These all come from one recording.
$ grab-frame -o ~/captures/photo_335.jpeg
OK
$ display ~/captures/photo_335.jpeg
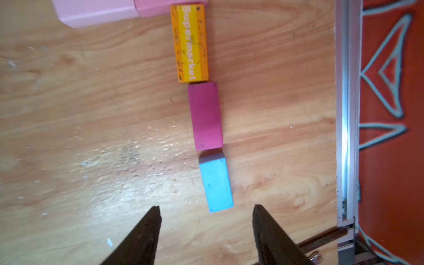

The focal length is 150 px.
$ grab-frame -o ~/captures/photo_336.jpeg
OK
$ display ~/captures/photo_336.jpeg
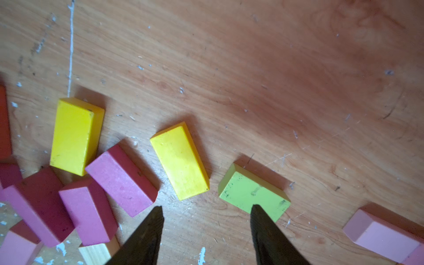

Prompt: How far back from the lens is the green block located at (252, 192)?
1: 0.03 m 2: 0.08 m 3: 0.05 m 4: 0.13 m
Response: 4

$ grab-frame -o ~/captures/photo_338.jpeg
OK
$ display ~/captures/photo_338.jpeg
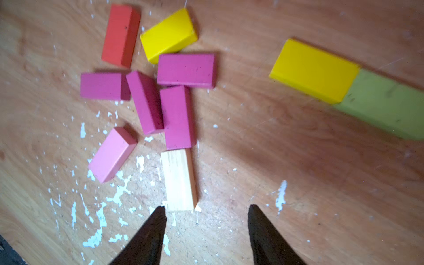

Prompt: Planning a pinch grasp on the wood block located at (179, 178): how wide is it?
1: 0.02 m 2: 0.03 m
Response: 2

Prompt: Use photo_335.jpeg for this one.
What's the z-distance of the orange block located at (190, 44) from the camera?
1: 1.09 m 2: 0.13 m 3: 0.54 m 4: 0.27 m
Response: 2

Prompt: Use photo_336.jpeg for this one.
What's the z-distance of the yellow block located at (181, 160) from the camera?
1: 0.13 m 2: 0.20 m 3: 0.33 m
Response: 1

